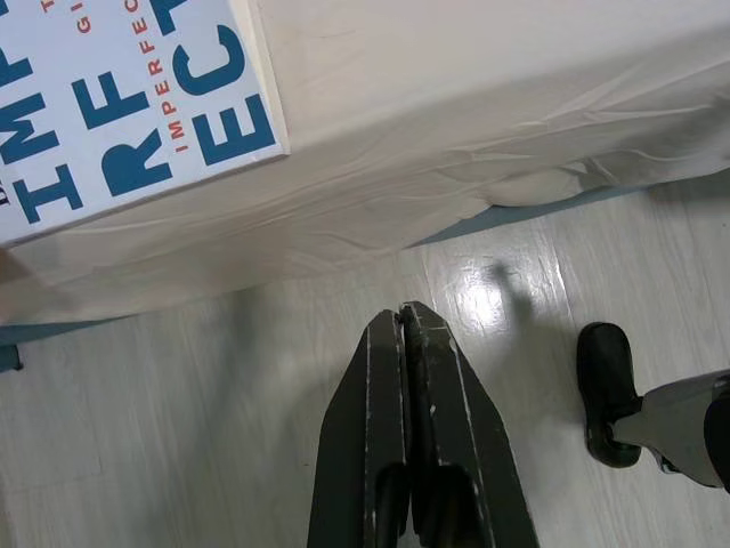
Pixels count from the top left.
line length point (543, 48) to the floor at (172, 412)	27 inches.
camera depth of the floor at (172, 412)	27 inches.
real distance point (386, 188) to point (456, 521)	9 inches.
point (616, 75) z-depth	9 inches.
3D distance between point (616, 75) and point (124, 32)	10 inches.
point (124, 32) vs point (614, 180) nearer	Point (124, 32).
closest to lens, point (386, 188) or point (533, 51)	Point (533, 51).
